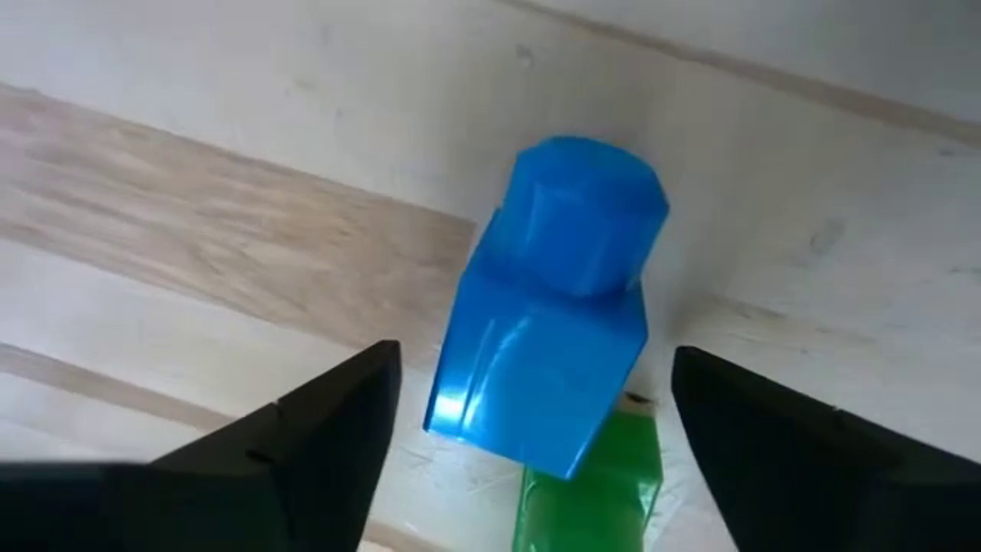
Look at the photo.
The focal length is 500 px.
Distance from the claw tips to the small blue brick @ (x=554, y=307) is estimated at 3.5 centimetres.
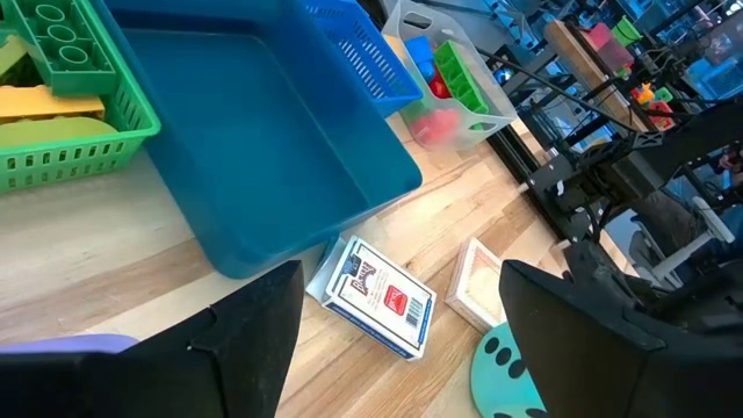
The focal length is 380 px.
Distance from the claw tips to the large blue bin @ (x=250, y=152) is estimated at 26.0 centimetres.
